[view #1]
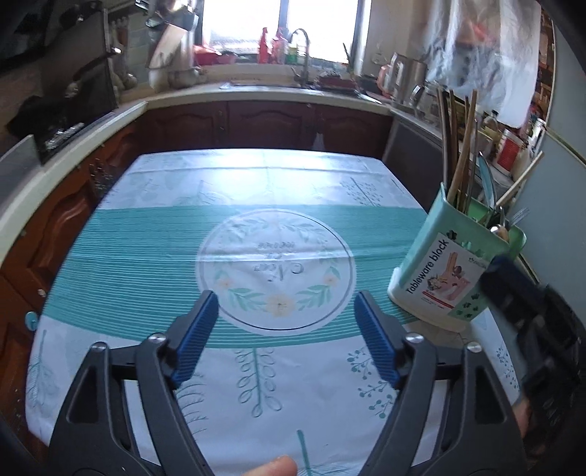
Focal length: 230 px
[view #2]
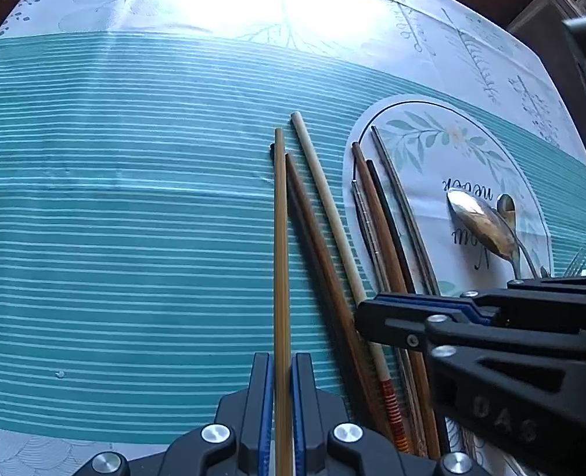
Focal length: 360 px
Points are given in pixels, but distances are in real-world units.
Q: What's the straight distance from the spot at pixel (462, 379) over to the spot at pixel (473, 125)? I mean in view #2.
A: ~338 millimetres
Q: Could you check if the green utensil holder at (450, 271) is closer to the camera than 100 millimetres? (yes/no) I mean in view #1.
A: No
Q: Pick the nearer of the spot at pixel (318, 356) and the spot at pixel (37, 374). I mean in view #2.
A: The spot at pixel (37, 374) is nearer the lens.
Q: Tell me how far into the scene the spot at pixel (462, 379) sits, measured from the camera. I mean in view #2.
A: Its depth is about 108 millimetres.
